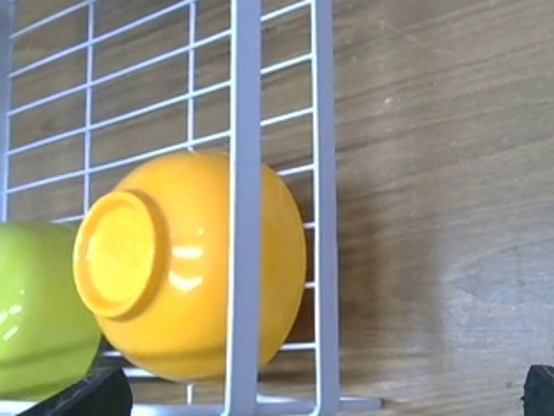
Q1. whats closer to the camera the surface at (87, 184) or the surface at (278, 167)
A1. surface at (278, 167)

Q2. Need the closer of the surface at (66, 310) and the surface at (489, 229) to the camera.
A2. surface at (489, 229)

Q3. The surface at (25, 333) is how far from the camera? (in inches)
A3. 13.8

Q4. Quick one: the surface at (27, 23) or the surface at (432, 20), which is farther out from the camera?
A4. surface at (27, 23)

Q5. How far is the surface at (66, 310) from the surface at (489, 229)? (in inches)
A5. 8.4

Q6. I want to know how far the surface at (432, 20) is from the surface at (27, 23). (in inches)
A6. 14.0

